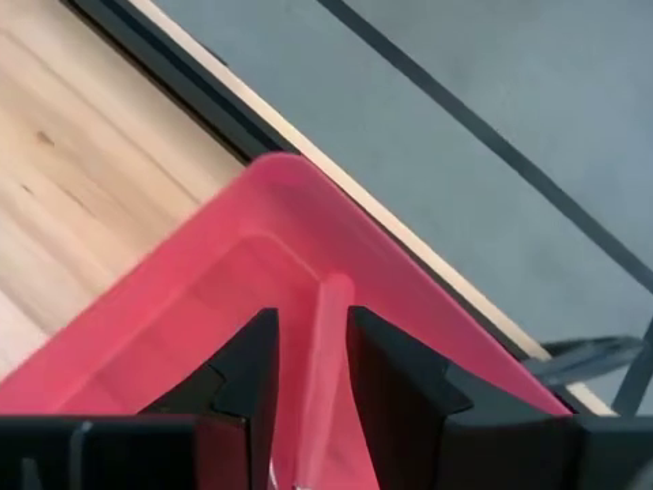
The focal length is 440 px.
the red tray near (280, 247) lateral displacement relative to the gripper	0.8 cm to the left
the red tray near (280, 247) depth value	24.0 cm
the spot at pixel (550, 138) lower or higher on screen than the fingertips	higher
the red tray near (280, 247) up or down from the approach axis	down
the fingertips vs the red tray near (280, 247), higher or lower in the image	lower
